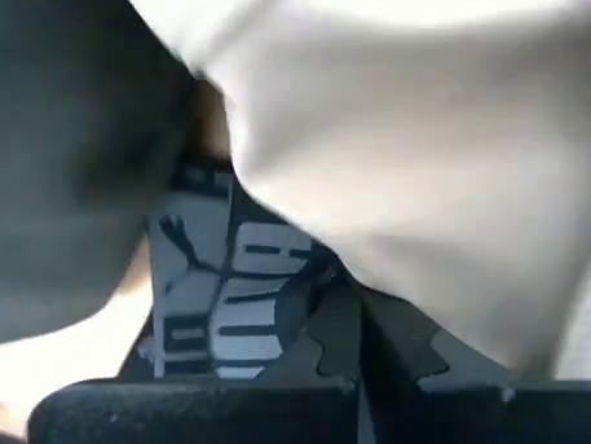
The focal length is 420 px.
Which of the surface at [367, 387] and the surface at [415, 421] is at the front, depth-wise?
surface at [415, 421]
How do the surface at [0, 366] and the surface at [349, 280] compare, which is closer to the camera?
surface at [349, 280]
When you look at this photo, can you tell me which of the two, the surface at [186, 391] or the surface at [326, 357], is positioned farther away from the camera that took it?
surface at [326, 357]
How far does the surface at [367, 387] sit from the surface at [415, 421]? Report lengths in centimetres.
2.7
Camera-to-surface at [477, 355] range? Report lengths in centimetres.
6.4
In the actual world, the surface at [326, 357] is how far from the surface at [477, 355]? Report lengths in centimetres.
2.4
